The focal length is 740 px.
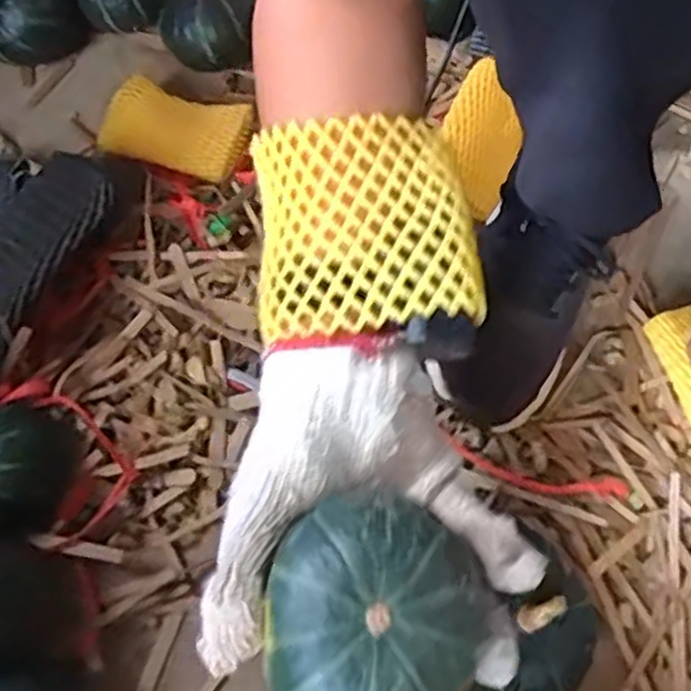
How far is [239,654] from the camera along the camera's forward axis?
30.3cm

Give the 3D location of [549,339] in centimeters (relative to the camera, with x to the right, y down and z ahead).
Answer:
(13.6, -0.5, 48.4)

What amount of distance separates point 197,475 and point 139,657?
0.349ft

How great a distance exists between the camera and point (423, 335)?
1.100 feet

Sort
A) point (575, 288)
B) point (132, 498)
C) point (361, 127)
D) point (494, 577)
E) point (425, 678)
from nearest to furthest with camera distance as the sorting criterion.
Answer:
point (425, 678)
point (494, 577)
point (361, 127)
point (575, 288)
point (132, 498)

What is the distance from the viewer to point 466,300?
1.110 feet

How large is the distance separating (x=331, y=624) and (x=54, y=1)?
21.72 inches

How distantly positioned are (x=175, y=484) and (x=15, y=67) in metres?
0.404

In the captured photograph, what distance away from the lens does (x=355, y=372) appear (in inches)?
13.94

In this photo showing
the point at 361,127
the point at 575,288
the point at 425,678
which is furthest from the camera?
the point at 575,288

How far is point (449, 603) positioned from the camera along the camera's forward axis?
0.963ft

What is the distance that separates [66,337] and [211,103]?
0.214 meters

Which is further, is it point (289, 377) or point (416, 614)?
point (289, 377)

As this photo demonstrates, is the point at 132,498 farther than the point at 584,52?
Yes

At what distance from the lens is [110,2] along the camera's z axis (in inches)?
24.66

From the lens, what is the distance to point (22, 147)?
629mm

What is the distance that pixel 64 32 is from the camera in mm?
631

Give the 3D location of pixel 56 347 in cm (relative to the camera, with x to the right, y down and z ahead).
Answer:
(-19.8, -0.3, 55.2)

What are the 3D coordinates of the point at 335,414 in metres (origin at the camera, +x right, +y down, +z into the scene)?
(-0.003, 0.029, 0.345)

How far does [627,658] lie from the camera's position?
1.464ft

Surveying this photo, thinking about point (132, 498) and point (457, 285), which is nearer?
point (457, 285)

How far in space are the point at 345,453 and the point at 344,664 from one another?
0.287 feet

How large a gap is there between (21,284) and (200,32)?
240 millimetres
